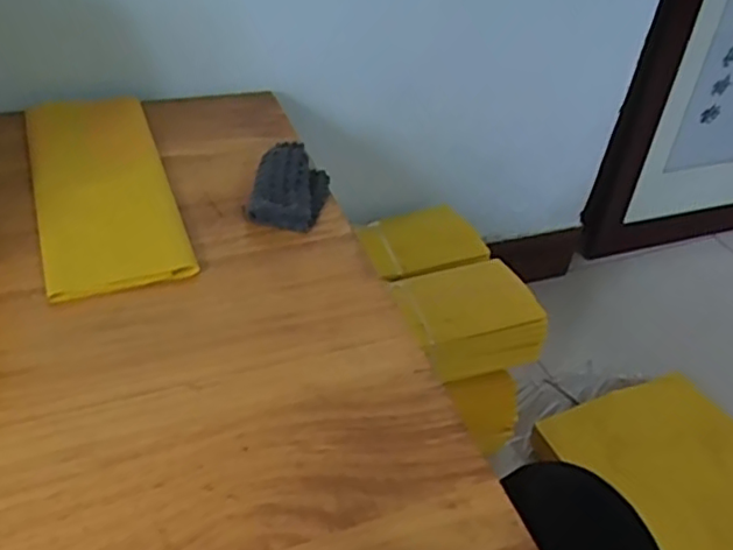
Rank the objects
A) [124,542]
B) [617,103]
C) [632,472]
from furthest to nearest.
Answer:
1. [617,103]
2. [632,472]
3. [124,542]

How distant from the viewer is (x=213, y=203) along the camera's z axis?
0.701 meters

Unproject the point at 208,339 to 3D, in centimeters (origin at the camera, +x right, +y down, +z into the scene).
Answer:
(-12.6, 5.1, 56.5)

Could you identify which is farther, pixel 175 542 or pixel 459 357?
pixel 459 357

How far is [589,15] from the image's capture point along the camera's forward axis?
108.9 centimetres

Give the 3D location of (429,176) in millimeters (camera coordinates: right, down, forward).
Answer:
(128, -200, 1443)

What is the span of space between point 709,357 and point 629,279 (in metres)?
0.228

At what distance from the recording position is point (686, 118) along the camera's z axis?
1284 mm

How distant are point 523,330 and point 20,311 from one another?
0.581 meters

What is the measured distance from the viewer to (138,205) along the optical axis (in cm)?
66.8

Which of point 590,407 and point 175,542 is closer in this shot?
point 175,542

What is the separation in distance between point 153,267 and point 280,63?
0.915m

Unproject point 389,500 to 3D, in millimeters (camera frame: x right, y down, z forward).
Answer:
(16, 150, 474)

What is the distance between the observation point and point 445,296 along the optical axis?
91.4cm

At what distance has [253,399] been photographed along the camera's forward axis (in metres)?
0.529

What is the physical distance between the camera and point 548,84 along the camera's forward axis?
3.986 ft

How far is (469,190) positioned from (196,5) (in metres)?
0.663

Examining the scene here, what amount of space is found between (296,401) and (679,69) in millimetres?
988

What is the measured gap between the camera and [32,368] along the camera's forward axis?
53.0 cm

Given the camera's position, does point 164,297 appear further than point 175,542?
Yes

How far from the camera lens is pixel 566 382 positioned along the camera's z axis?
3.926 feet

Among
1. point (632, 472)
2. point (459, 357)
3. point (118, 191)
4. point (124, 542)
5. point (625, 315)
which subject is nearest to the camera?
point (124, 542)

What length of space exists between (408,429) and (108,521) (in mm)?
210
